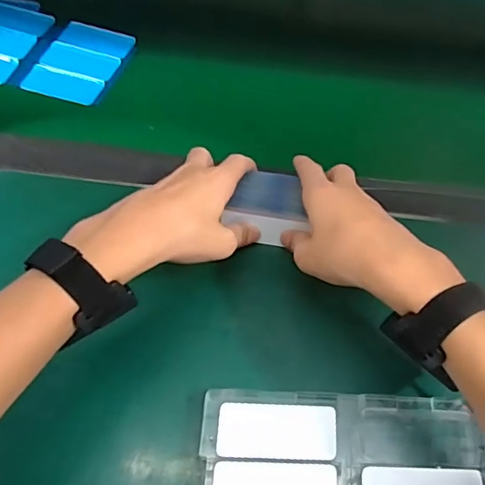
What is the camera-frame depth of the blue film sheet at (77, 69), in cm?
55.1
